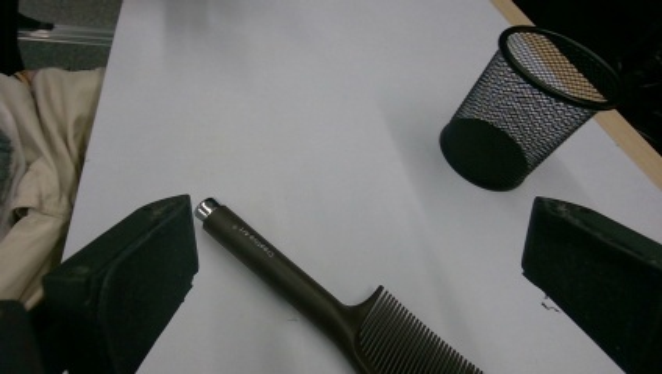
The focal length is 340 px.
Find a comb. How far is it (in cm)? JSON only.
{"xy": [387, 343], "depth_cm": 18.5}
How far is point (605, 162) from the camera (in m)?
0.34
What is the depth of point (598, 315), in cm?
7.0
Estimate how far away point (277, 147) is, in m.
0.26
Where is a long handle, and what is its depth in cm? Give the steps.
Position in the image: (313, 301)
Opposite edges: (199, 204), (350, 332)
Size in the image = √((350 - 199)² + (332 - 204)²) = 198 px
Real size ≈ 11.1 cm
Distance from the camera = focal length · real size / size in the image = 340 · 11.1 / 198 = 19.1 cm
